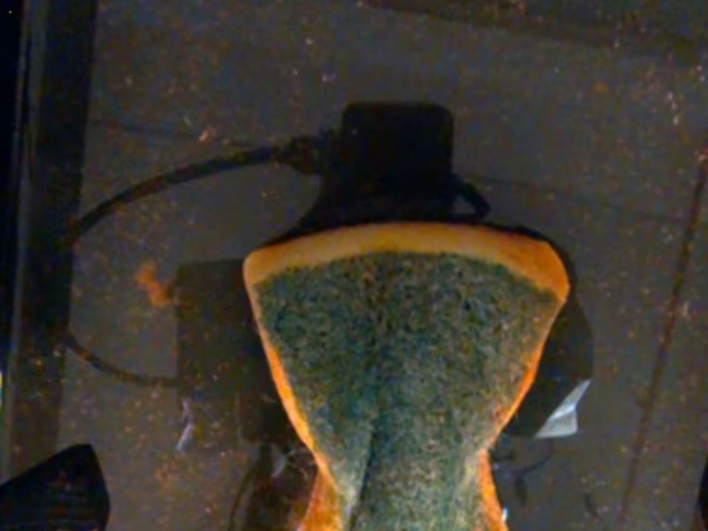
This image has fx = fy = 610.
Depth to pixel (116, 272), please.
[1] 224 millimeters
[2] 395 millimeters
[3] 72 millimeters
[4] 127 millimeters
[4]

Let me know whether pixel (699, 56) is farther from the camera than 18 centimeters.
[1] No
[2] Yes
[1]

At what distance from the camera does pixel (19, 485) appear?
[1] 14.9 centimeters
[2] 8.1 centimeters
[2]

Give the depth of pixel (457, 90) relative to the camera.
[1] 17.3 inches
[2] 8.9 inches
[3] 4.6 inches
[3]

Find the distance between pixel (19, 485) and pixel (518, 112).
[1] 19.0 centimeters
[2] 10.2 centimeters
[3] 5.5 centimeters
[2]

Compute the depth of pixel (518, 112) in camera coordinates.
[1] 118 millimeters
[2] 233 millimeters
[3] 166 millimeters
[1]

